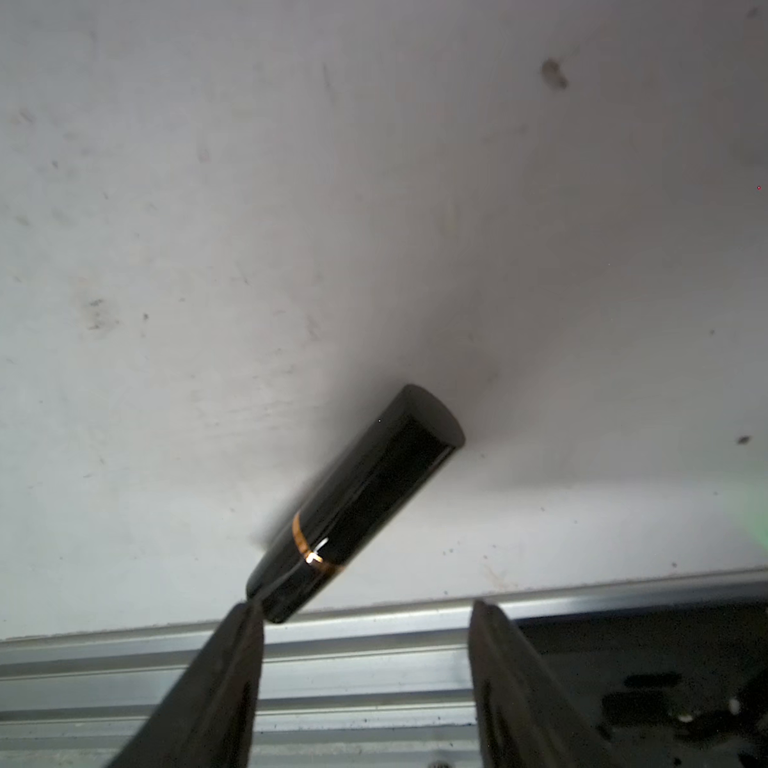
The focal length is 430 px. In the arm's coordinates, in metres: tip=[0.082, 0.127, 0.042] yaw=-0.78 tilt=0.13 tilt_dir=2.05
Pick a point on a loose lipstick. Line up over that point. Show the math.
Loose lipstick: pixel (356, 500)
Going straight down, the gripper lands at: (371, 555)
Error right in the picture ≈ -0.003 m
Error up in the picture ≈ 0.016 m
Picture right, in the arm's axes = (cos(yaw), sin(yaw)) = (cos(-0.78), sin(-0.78)) = (0.711, -0.703)
Picture up, in the arm's axes = (-sin(yaw), cos(yaw)) = (0.703, 0.711)
Move = error right × picture right + error up × picture up = -0.003 × (0.711, -0.703) + 0.016 × (0.703, 0.711) = (0.009, 0.013) m
Target = tip + move = (0.082, 0.127) + (0.009, 0.013) = (0.091, 0.140) m
Length of the move = √(0.009² + 0.013²) = 0.016 m
Lined up before moving (within 0.02 m)? 0.016 < 0.02, so yes
